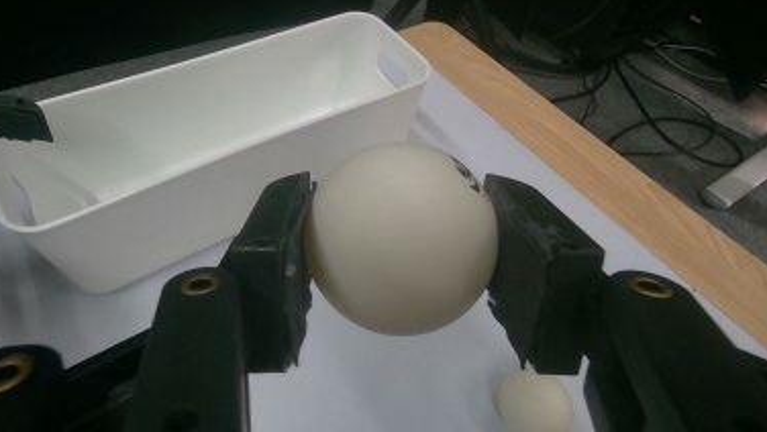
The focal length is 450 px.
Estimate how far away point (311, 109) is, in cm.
40.6
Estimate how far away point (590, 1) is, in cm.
128.9
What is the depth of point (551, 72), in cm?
152.5
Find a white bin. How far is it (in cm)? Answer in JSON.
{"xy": [198, 170], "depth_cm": 25.2}
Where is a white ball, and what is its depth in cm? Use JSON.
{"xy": [402, 223], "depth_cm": 8.0}
